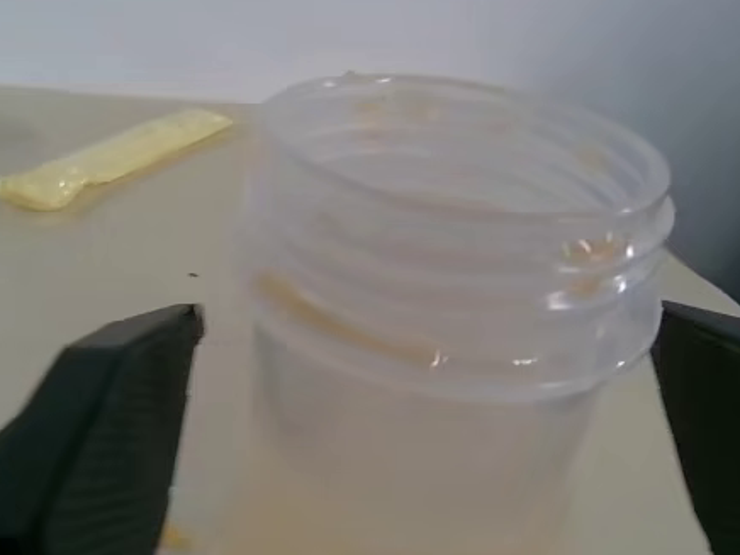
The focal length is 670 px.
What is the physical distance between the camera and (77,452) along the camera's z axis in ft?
0.202

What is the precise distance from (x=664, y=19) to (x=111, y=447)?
34.02 inches

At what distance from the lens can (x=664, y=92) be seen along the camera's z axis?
806mm

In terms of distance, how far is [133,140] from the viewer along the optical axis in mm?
501

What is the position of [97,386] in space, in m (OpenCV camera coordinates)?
(-0.028, 0.011, 0.069)

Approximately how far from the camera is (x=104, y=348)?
0.076 metres

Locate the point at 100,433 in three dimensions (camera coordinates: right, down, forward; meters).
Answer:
(-0.026, 0.015, 0.066)

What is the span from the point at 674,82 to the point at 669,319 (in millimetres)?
818

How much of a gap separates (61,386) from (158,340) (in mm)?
16

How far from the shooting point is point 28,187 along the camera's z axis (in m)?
0.426

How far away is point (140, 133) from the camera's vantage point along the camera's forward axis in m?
0.514

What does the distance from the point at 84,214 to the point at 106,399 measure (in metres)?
0.390

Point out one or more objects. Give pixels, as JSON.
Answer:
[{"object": "clear threaded jar", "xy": [447, 345]}]

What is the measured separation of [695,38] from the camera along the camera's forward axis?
0.786 meters

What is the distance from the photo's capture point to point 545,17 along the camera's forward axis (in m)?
0.793
